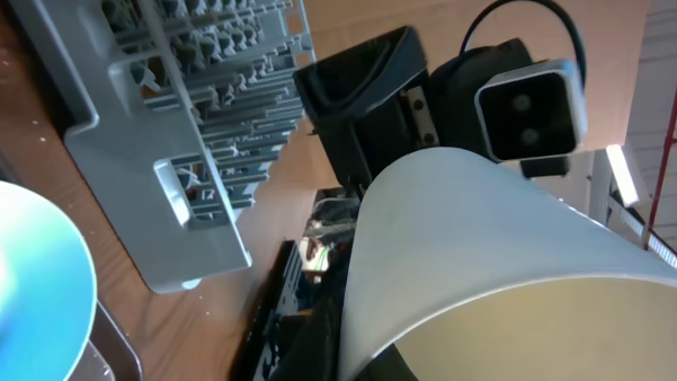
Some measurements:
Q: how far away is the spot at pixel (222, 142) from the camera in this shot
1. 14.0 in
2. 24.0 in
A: 1. 14.0 in
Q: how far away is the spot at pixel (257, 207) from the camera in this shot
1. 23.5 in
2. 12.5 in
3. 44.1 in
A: 1. 23.5 in
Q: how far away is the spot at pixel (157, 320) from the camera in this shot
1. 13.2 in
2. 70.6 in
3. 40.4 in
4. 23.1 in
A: 1. 13.2 in
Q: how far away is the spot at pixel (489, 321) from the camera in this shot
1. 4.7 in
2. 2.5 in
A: 1. 4.7 in
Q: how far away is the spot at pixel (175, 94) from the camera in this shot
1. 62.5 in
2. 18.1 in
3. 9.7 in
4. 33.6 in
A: 3. 9.7 in
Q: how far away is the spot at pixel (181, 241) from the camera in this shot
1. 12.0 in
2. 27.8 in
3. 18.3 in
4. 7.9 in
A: 1. 12.0 in
